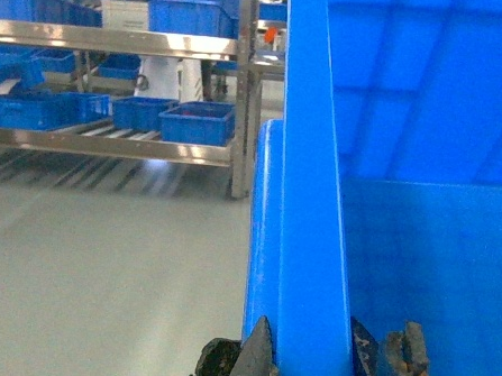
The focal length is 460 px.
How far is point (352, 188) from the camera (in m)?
0.315
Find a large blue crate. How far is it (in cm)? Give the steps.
Location: (172, 15)
Opposite edges: (149, 13), (231, 20)
Size in the image = sqrt((231 - 149)^2 + (20 - 13)^2) = 82 px
True size ≈ 35.4 cm
Distance = focal length * true size / size in the image = 460 * 35.4 / 82 = 198.6 cm
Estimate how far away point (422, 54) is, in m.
0.235
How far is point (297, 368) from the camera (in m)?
0.086
